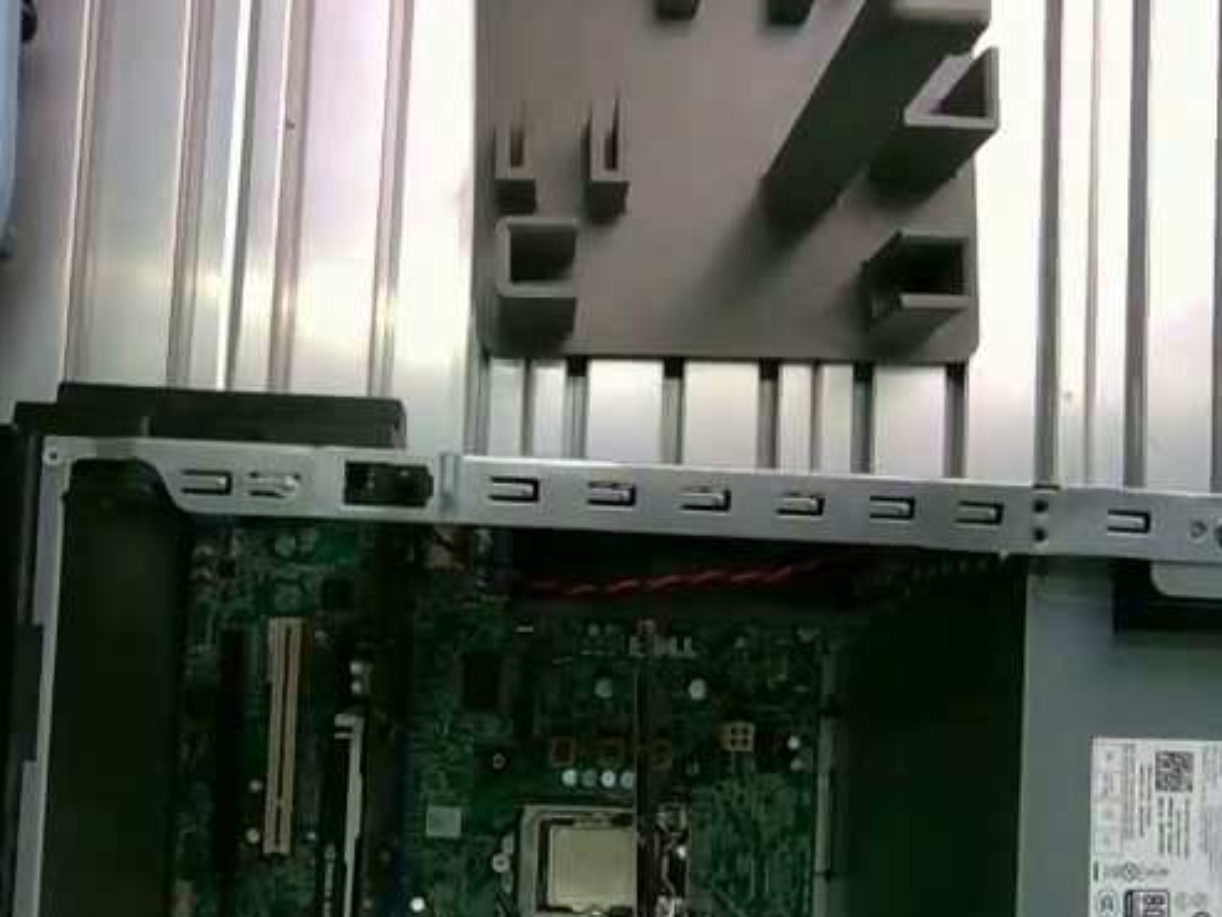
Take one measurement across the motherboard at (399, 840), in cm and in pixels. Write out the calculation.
Actual size ≈ 24.2 cm
Opposite edges: (177, 830), (811, 860)
Size in pixels = √((811 - 177)² + (860 - 830)²) = 635 px
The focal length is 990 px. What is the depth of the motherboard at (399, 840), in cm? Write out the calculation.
Depth = focal length × actual size / size in pixels = 990 × 24.2 / 635 = 37.7 cm
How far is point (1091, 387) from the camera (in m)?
0.41
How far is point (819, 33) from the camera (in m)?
0.40
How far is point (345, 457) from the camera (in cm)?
22.1
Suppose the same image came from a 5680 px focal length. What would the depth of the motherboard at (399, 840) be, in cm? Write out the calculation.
Depth = focal length × actual size / size in pixels = 5680 × 24.2 / 635 = 216.5 cm
